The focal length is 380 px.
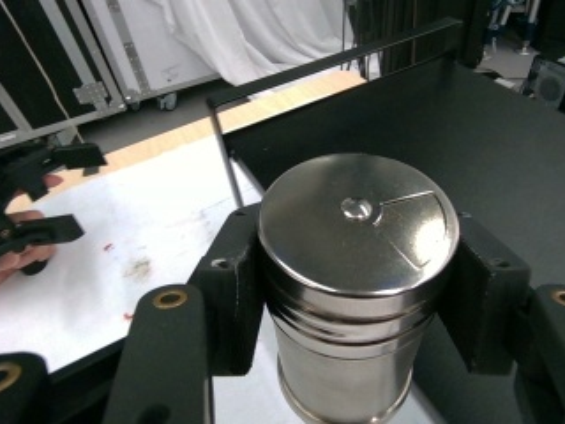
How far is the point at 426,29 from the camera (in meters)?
0.285

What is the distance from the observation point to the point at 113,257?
40.7cm

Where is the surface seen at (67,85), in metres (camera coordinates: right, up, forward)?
(-0.870, 0.515, 1.619)

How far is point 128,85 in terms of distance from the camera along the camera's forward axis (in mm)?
1762

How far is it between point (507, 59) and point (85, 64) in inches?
82.33

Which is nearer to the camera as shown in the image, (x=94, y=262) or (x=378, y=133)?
(x=378, y=133)

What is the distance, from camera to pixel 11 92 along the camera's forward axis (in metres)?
1.552

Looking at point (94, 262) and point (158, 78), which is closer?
point (94, 262)

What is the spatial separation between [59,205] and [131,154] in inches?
5.00

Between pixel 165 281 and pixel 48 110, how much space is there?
1597mm

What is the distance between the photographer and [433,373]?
0.142 metres

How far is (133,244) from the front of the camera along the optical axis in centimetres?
41.5

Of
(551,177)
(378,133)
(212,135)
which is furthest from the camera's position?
(212,135)

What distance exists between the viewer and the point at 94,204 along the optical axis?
0.470 m

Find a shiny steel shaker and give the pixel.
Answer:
(357,265)

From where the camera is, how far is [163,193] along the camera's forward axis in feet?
1.534

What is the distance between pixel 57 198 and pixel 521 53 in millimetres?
2400

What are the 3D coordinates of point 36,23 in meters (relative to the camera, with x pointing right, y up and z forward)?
(-0.893, 0.686, 1.454)
